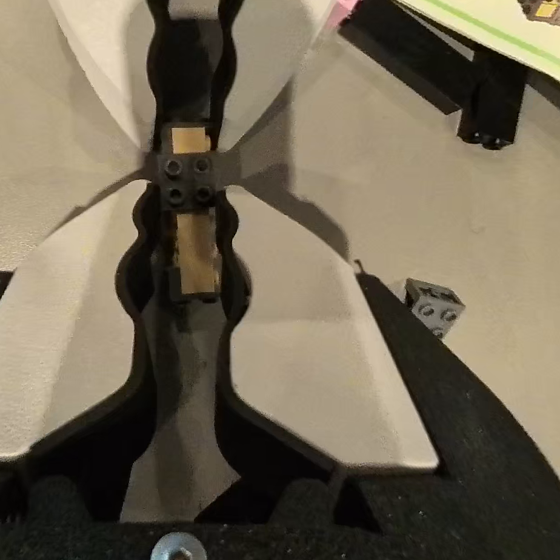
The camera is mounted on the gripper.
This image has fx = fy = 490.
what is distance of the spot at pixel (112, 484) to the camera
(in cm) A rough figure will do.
Around 15 centimeters
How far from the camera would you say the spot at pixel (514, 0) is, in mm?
Around 173 millimeters
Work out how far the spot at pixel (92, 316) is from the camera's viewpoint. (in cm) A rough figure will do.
Around 8 centimeters
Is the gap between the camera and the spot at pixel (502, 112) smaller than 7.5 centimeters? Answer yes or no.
No
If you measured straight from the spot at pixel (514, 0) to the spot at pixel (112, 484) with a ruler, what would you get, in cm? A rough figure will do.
Around 20 centimeters
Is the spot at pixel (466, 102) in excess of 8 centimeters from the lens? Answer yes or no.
Yes
